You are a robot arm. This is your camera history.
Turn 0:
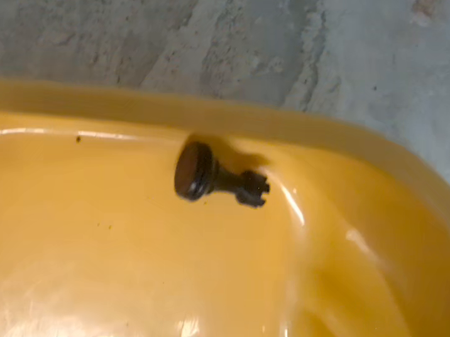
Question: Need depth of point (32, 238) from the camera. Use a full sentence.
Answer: Measured from the camera, point (32, 238) is 13.6 centimetres away.

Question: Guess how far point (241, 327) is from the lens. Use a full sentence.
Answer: From the viewpoint of this photo, point (241, 327) is 16.2 centimetres away.

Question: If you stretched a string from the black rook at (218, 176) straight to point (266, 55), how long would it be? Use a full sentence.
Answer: The direct distance between the black rook at (218, 176) and point (266, 55) works out to 4.1 centimetres.

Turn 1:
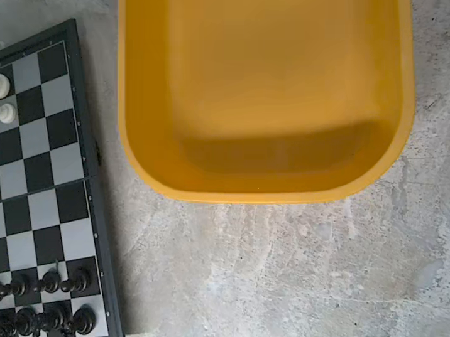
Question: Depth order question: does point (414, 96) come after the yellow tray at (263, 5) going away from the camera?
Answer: No.

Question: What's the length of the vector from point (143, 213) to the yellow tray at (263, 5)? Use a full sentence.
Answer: The distance from point (143, 213) to the yellow tray at (263, 5) is 16.9 centimetres.

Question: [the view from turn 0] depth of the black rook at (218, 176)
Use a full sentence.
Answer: The distance from the camera to the black rook at (218, 176) is 13.7 centimetres.

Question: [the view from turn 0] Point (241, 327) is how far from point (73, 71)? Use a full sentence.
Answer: distance from point (73, 71) to point (241, 327) is roughly 10.4 centimetres

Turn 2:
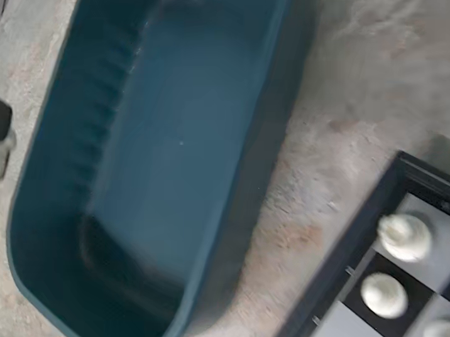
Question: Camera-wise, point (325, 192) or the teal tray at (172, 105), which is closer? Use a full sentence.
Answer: Depth-wise, of point (325, 192) and the teal tray at (172, 105), the nearer is point (325, 192).

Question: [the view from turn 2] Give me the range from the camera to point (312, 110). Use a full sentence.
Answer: Measured from the camera, point (312, 110) is 25.8 centimetres away.

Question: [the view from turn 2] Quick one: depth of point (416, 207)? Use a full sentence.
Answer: Along the camera's viewing axis, point (416, 207) is 20.4 centimetres out.

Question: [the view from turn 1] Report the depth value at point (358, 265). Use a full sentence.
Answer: In camera coordinates, point (358, 265) has a depth of 29.4 centimetres.

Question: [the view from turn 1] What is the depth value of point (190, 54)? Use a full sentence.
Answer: From the lens, point (190, 54) is about 32.1 centimetres away.

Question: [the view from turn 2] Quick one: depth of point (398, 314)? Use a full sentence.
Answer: The depth at point (398, 314) is 19.6 centimetres.

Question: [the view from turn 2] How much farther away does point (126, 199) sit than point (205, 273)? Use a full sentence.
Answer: Seen from the camera, point (126, 199) lies further off than point (205, 273) by about 11.4 centimetres.

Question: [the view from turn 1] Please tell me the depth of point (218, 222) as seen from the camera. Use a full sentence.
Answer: From where the picture was taken, point (218, 222) is about 31.3 centimetres away.

